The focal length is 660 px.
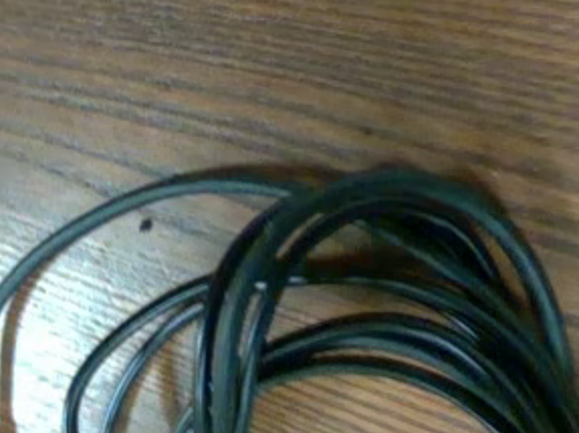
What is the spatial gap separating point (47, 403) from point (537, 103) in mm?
135

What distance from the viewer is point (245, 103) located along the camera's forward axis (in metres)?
0.14

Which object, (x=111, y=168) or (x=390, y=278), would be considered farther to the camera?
(x=111, y=168)

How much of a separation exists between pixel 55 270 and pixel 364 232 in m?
0.08

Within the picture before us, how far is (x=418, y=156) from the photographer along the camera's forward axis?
0.12m

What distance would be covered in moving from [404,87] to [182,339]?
73 mm

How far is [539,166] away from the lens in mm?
114

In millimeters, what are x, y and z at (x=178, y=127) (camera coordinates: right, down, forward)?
(-24, -19, 141)

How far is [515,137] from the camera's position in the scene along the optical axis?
0.379 feet

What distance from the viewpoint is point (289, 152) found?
0.13m

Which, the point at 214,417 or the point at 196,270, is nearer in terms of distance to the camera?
the point at 214,417

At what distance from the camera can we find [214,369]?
11.8 cm

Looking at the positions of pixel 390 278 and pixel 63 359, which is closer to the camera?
pixel 390 278

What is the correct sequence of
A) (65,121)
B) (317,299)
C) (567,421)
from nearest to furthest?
(567,421) < (317,299) < (65,121)

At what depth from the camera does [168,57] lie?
0.14 metres

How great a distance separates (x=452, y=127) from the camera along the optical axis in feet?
0.39

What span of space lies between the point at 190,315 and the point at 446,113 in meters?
0.07

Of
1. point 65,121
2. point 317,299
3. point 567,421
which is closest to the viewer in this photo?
point 567,421

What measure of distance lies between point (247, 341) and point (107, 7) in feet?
0.26

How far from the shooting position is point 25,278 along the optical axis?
161 millimetres

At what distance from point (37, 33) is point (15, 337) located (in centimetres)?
7.7

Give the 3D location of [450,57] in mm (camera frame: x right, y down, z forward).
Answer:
(28, -28, 118)

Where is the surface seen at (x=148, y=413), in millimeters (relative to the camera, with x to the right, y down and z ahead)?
(-34, 47, 153)
